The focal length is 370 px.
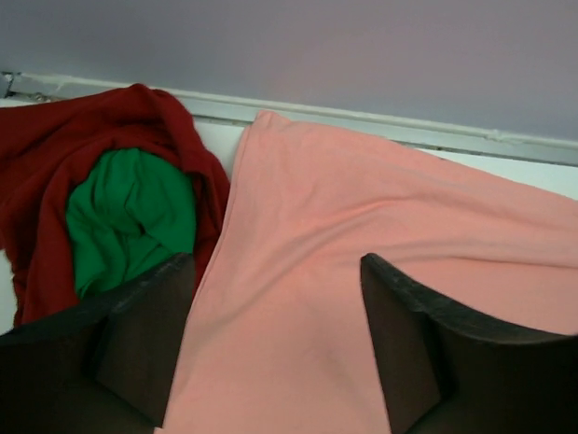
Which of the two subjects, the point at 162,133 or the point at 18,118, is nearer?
the point at 162,133

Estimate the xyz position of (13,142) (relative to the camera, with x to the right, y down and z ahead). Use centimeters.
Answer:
(-29.5, -8.0, 39.0)

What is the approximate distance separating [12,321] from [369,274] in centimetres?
37.8

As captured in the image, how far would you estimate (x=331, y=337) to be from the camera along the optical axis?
1.186 feet

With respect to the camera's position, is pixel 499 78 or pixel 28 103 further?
pixel 28 103

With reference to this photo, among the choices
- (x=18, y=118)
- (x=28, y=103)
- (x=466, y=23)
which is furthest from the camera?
(x=28, y=103)

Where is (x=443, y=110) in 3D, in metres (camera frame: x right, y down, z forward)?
(0.181, -0.124, 0.424)

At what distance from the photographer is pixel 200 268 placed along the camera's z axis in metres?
0.34

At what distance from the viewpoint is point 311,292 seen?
0.37m

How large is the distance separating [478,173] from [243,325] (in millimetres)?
311

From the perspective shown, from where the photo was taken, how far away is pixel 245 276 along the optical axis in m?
0.37

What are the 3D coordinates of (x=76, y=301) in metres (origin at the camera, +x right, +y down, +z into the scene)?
(-0.166, 0.066, 0.284)

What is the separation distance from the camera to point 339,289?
14.75 inches

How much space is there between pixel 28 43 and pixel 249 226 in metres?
0.32

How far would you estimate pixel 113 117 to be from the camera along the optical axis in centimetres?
39.1

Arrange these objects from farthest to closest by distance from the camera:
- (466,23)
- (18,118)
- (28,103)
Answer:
(28,103), (18,118), (466,23)

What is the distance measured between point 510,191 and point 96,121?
46.6 cm

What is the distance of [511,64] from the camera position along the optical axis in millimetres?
342

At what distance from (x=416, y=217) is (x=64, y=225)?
33.8 centimetres

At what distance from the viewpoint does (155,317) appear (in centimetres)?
10.7

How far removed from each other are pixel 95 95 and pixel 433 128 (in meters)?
0.40

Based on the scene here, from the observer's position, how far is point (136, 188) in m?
0.30
